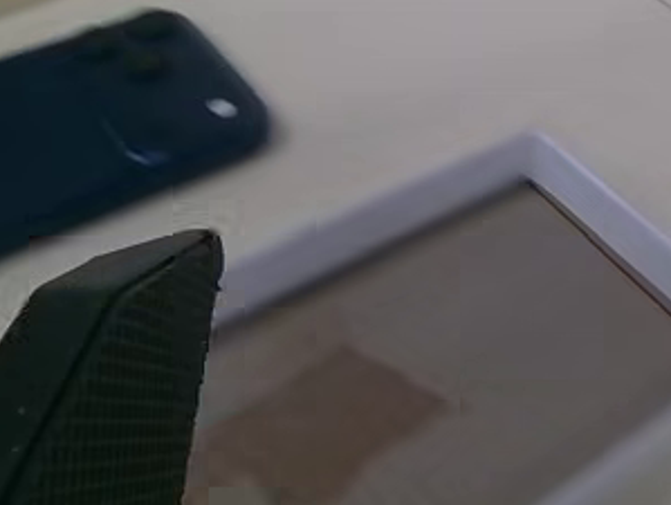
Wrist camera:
The point at (665, 357) lies at roughly 0.192 metres from the camera.
Between the point at (627, 299) and the point at (79, 499), the one closer to the camera is the point at (79, 499).
The point at (470, 420) lies at a distance from the point at (627, 299) of about 0.049 metres.
The photo places the point at (519, 97) at a depth of 0.254 metres.
The point at (519, 97) and the point at (308, 319) sit about 0.096 metres from each other.
The nearer to the camera, of the point at (290, 88) and the point at (470, 420), is the point at (470, 420).
From the viewpoint of this photo, the point at (308, 319) is 0.211 metres away.
Measured point to point, the point at (665, 357) and the point at (290, 88) are 0.135 metres apart.
